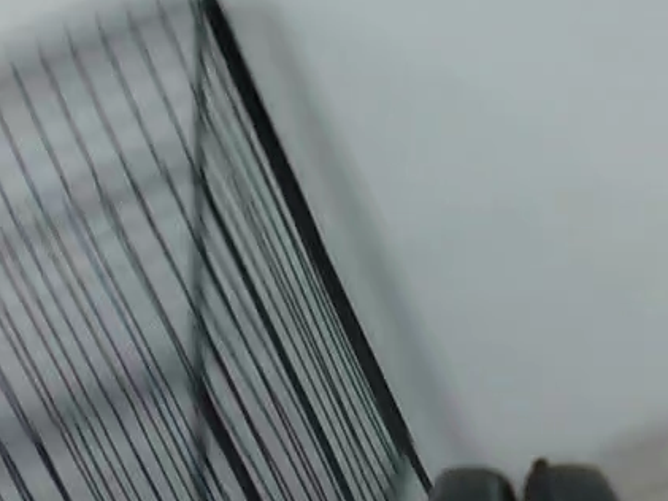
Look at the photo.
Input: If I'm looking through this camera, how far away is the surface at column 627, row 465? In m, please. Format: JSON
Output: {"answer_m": 0.611}
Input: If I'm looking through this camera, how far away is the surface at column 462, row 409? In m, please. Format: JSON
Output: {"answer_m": 0.612}
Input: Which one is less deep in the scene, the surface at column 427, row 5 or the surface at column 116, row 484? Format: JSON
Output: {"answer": "surface at column 427, row 5"}
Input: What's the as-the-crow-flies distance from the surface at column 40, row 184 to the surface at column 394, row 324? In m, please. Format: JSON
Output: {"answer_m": 0.154}
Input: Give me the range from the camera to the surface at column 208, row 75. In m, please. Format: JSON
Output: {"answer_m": 0.556}
